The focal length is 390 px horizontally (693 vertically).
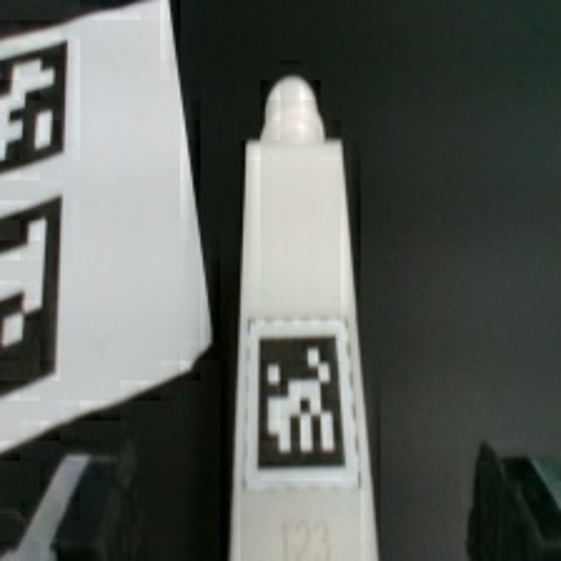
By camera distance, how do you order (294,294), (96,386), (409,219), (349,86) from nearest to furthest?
(294,294), (96,386), (409,219), (349,86)

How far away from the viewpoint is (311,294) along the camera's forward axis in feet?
0.348

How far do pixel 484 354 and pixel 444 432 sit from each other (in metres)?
0.024

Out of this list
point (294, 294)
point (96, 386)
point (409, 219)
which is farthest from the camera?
point (409, 219)

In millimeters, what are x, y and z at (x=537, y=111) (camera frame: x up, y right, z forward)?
(42, 113, 178)

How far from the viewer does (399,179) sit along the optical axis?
6.41 inches

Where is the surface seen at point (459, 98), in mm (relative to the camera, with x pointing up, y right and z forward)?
(45, 80, 181)

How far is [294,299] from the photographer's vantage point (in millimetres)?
105

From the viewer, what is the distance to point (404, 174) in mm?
164

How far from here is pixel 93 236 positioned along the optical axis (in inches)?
5.92

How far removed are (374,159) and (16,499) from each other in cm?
14.3

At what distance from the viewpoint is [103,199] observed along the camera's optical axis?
0.157 m

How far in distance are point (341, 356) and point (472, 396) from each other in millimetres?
56

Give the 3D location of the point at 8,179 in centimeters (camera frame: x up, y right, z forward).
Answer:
(2.2, -11.2, 16.1)

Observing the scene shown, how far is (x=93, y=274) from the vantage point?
14.4cm

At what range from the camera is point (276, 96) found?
0.140 m

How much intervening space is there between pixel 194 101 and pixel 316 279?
98 millimetres

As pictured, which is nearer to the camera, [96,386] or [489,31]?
[96,386]

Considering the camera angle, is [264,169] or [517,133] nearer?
[264,169]

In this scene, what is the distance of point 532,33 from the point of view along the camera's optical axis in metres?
0.198

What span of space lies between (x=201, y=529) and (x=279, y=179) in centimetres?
6.2

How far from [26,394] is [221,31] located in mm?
126
